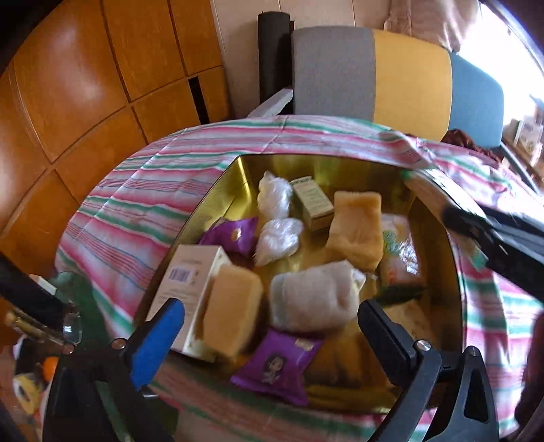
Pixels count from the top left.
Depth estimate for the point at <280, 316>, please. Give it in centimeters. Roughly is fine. 15
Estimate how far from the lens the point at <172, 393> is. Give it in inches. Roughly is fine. 6
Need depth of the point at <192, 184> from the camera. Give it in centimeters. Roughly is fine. 35
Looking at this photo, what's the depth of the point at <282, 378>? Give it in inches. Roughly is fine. 5
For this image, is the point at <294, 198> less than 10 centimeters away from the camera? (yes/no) No
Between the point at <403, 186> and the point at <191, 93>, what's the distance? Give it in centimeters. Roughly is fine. 106
